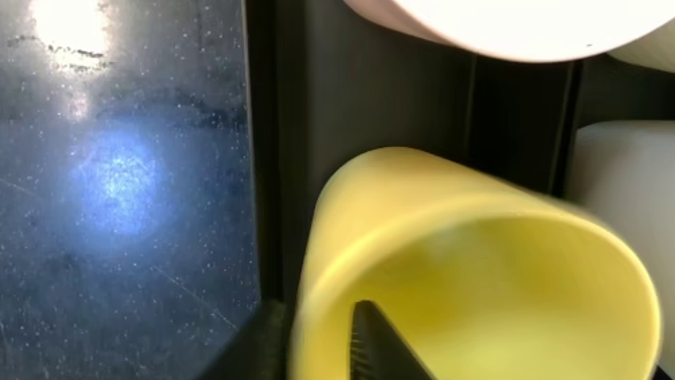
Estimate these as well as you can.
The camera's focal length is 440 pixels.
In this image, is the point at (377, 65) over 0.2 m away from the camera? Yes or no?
no

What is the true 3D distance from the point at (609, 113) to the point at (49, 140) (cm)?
20.3 cm

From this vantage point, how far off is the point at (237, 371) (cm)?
6.7 cm

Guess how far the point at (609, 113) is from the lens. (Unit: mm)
172 mm

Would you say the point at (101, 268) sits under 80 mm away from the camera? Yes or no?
no

